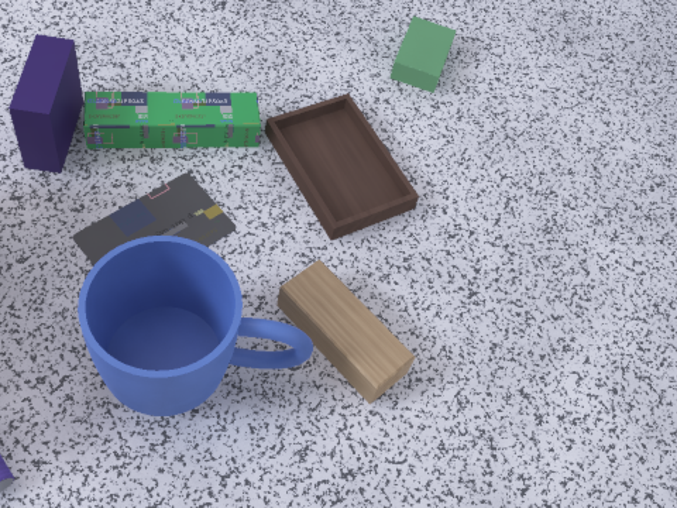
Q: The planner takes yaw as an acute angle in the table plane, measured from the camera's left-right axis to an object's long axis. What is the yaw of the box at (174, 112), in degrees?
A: 7
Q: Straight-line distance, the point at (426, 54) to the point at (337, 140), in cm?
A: 10.0
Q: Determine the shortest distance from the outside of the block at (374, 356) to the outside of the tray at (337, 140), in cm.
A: 3.0
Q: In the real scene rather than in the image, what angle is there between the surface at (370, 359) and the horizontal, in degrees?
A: 0
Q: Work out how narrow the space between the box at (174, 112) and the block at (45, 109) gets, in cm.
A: 0.5
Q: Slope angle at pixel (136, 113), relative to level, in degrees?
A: 0
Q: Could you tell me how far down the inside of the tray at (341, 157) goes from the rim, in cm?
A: 1.0
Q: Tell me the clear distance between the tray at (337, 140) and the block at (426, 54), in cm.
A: 4.6
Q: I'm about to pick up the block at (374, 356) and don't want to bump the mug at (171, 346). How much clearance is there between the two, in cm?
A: 1.9
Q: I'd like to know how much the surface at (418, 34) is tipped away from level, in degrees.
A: 0
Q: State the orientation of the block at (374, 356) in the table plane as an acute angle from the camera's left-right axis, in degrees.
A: 47
